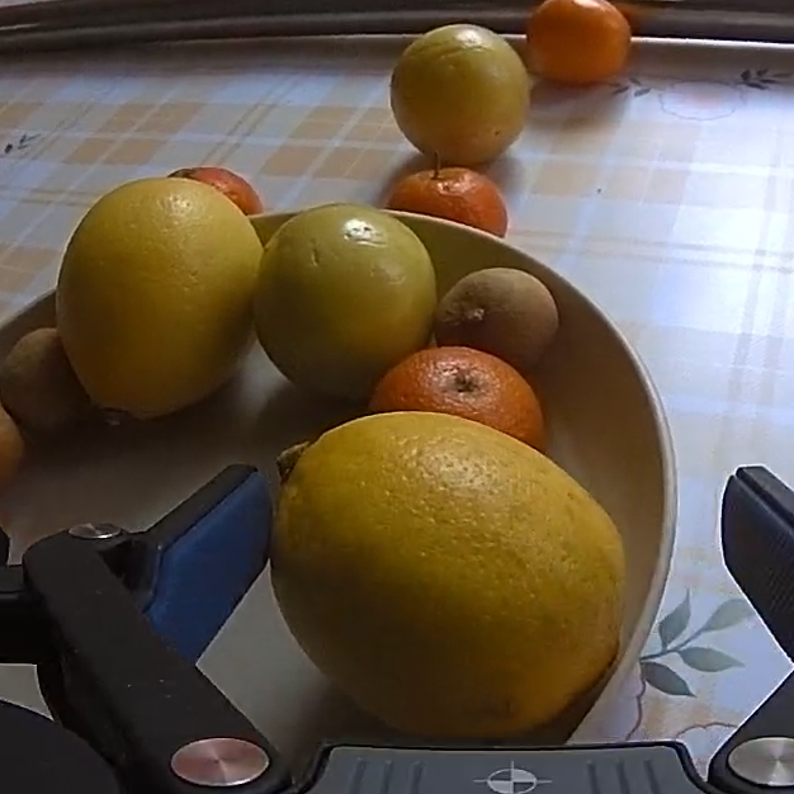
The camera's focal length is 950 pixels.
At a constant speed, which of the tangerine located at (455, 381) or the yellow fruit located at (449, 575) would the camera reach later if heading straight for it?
the tangerine

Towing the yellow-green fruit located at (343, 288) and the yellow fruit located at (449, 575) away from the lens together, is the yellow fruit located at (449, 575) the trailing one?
yes

